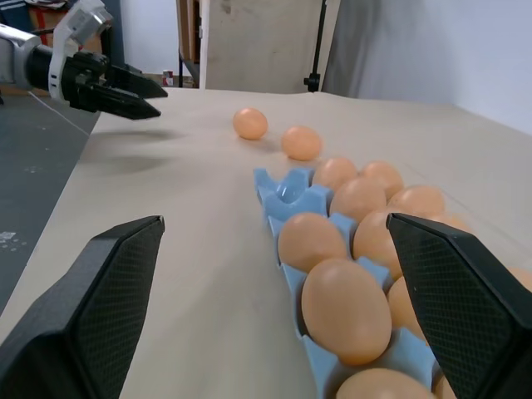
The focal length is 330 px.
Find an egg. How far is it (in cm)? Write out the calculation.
Position in the image: (344, 305)
Edges: (328, 259), (363, 363)
Size in the image = sqrt((363 - 328)^2 + (363 - 259)^2) = 110 px
Real size ≈ 5.1 cm
Distance = focal length * real size / size in the image = 330 * 5.1 / 110 = 15.3 cm
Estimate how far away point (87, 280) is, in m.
0.063
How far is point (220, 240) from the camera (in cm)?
25.6
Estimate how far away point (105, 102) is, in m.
0.365
